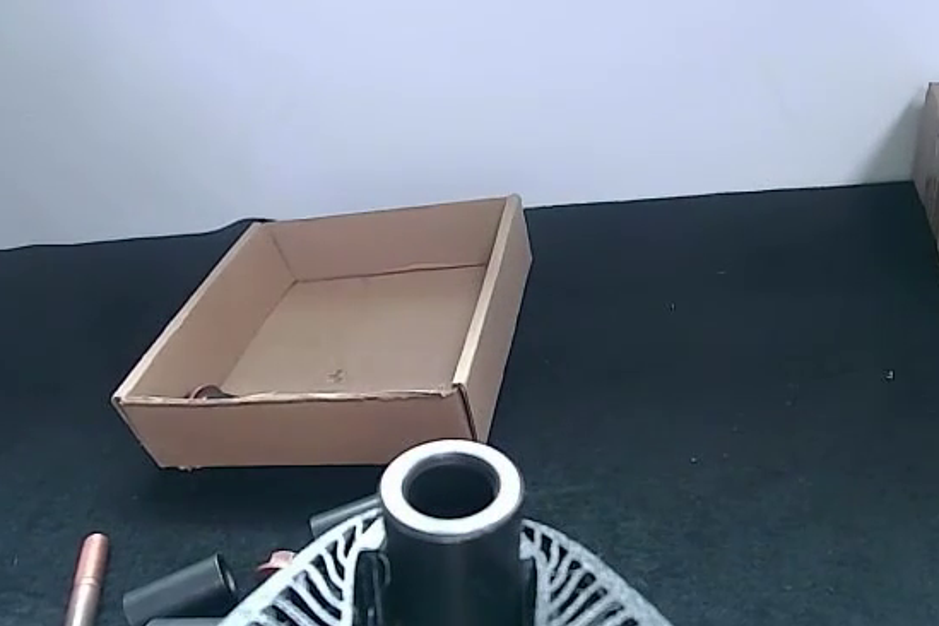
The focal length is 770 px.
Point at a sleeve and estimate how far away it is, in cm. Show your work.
Position in the image: (450, 604)
Edges: (388, 572), (523, 569)
Size in pixels = √((523 − 388)² + (572 − 569)²) = 135 px
True size ≈ 2.0 cm
Distance from the camera = focal length × true size / size in pixels = 770 × 2.0 / 135 = 11.4 cm
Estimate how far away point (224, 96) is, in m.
0.461
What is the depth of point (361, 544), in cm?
11.6
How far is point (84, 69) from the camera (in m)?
0.467
